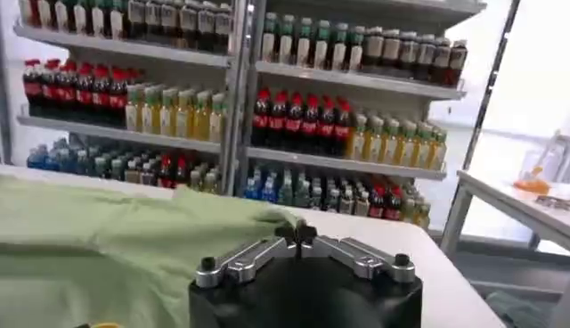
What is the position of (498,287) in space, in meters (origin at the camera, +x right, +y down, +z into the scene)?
(0.893, 0.500, 1.243)

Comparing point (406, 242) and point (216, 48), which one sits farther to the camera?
point (216, 48)

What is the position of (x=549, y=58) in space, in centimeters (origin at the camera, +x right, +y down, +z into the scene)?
(156.6, -66.6, 175.1)

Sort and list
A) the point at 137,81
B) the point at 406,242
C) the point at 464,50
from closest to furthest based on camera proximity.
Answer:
the point at 406,242 < the point at 464,50 < the point at 137,81

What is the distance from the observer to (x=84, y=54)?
4.899 ft

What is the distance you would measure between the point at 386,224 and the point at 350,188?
0.812 meters

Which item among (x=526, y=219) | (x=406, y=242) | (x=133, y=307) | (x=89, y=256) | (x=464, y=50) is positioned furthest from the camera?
(x=464, y=50)

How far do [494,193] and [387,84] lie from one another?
57.6cm

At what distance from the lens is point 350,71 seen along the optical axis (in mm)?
1246

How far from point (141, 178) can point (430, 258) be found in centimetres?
122.2

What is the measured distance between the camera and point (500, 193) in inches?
36.54

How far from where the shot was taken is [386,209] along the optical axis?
4.389ft

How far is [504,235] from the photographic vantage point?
82.14 inches

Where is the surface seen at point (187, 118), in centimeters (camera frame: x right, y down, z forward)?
(-43.6, -21.9, 126.9)

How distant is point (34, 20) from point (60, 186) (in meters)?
1.143

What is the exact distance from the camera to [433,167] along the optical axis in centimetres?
130.8

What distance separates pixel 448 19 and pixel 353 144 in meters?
0.724

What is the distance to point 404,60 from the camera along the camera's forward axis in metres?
1.230

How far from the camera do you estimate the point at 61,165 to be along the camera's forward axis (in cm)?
128.8

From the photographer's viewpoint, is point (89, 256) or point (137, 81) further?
point (137, 81)

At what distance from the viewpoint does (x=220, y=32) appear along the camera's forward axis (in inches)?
48.09

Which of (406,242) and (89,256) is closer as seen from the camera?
(89,256)

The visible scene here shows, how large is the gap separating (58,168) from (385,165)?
144.4cm
